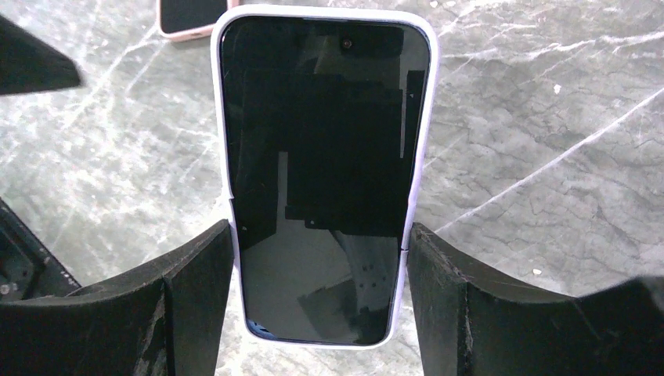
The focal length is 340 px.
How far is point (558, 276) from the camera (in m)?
0.20
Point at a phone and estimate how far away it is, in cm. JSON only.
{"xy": [323, 70], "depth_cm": 11.1}
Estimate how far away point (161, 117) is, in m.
0.29
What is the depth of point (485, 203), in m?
0.21
